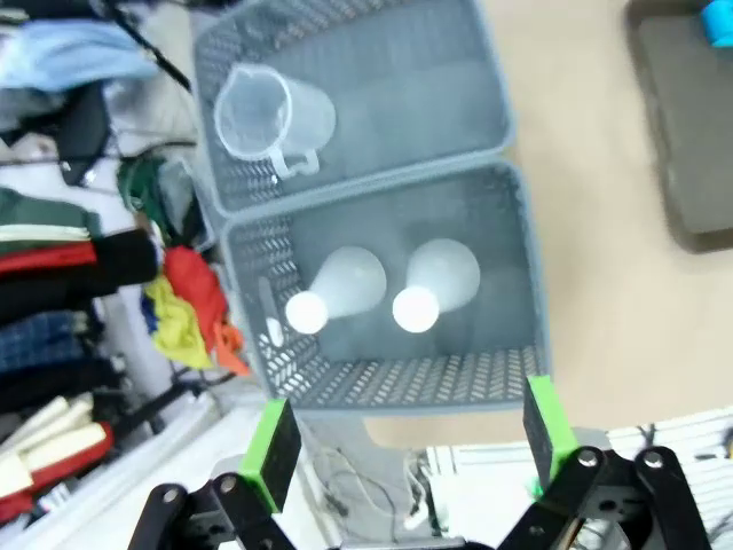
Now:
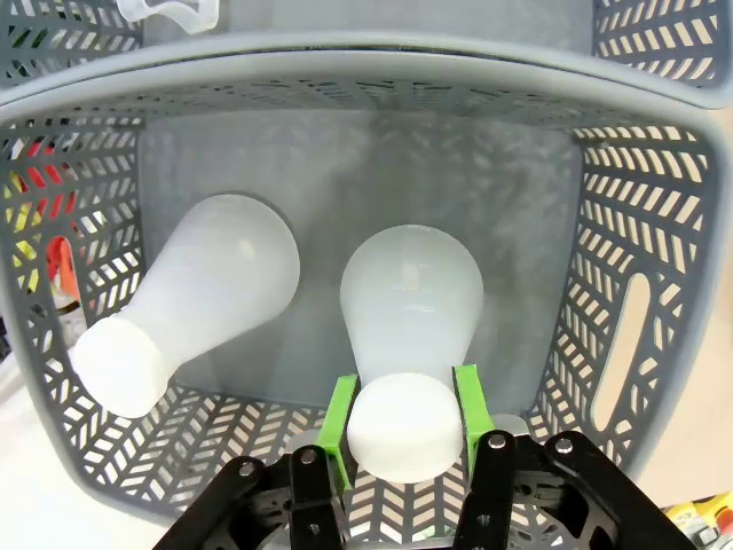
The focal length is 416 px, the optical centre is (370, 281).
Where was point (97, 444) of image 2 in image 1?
[284, 385]
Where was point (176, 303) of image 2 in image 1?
[328, 288]
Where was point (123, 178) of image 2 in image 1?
[287, 248]
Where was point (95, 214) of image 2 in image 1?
[277, 266]
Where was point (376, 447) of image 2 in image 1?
[401, 310]
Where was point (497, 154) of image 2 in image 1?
[467, 195]
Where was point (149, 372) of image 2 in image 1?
[320, 309]
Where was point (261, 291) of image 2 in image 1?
[366, 286]
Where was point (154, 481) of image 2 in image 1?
[318, 396]
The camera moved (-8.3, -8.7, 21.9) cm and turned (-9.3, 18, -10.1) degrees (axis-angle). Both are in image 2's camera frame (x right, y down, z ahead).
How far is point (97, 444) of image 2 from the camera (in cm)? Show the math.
Same point in image 1: (284, 385)
Lens distortion: too large to triangulate
Estimated depth ≈ 21.1 cm
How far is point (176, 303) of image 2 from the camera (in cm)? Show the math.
Same point in image 1: (328, 288)
Lens distortion: too large to triangulate
Estimated depth ≈ 16.1 cm
